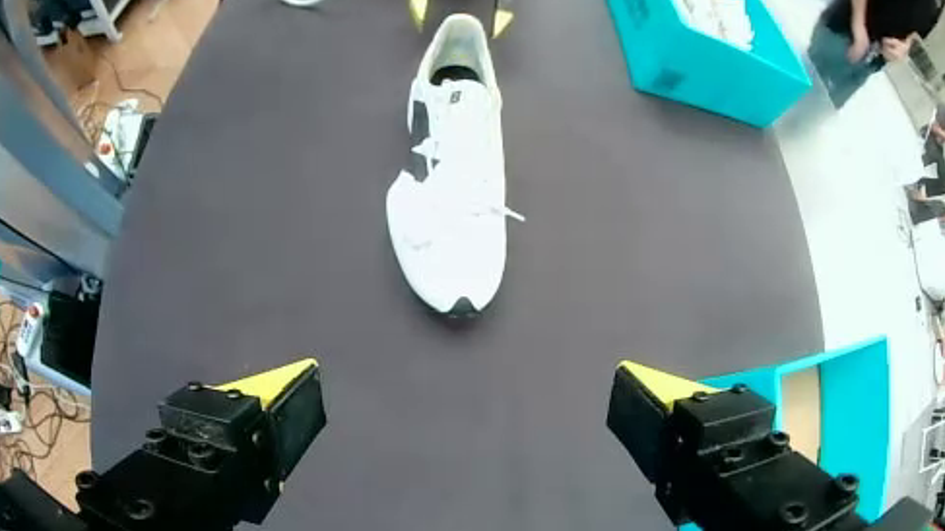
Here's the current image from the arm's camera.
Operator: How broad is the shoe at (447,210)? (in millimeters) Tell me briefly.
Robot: I'd estimate 98 millimeters.
